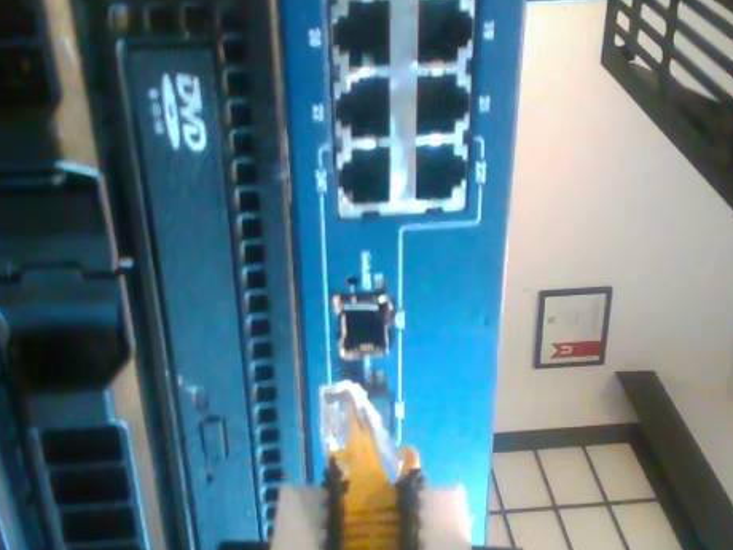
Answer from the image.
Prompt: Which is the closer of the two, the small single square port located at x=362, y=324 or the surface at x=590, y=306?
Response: The small single square port located at x=362, y=324

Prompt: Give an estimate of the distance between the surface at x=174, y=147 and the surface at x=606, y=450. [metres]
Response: About 2.861 metres

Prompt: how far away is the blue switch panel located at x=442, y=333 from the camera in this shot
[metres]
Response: About 0.210 metres

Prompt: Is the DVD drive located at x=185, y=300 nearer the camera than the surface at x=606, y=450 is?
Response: Yes

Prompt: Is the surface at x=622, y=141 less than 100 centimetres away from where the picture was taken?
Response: No

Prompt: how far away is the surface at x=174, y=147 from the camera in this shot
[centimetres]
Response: About 17.1 centimetres

